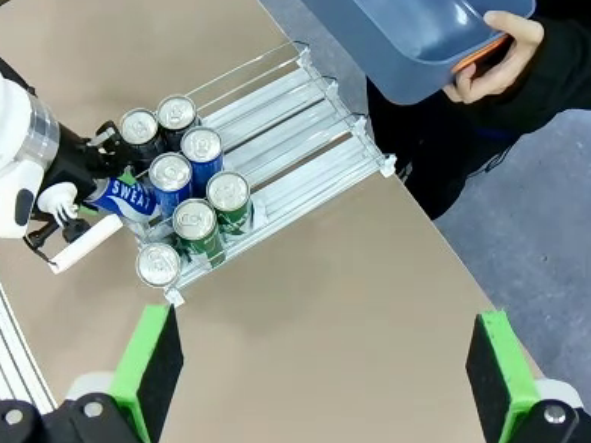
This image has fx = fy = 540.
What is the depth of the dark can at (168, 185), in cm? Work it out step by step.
True span: about 4.6 cm
Opposite edges: (154, 190), (190, 178)
Apparent span = sqrt((190 - 154)^2 + (190 - 178)^2) = 38 px
Depth = focal length * true span / apparent span = 540 * 4.6 / 38 = 65.4 cm
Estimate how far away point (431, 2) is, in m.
0.64
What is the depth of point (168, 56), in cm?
87.5
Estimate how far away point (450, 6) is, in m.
0.63
